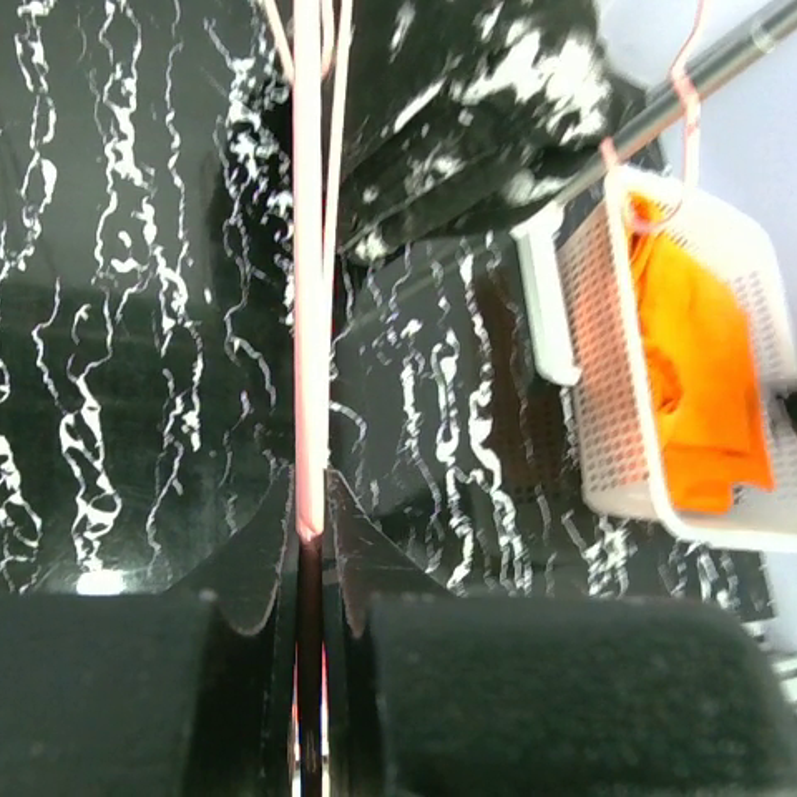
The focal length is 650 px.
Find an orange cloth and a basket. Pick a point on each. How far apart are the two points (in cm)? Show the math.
Orange cloth: at (693, 322), depth: about 62.9 cm
Basket: at (789, 518), depth: about 62.6 cm
Difference across the image: about 21.4 cm
Depth difference = 62.9 - 62.6 = 0.3 cm
Straight-line distance = sqrt(difference across the image^2 + depth difference^2) = sqrt(21.4^2 + 0.3^2) = 21.4 cm
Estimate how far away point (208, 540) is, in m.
0.429
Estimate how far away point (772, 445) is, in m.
0.661
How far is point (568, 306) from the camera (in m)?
0.646
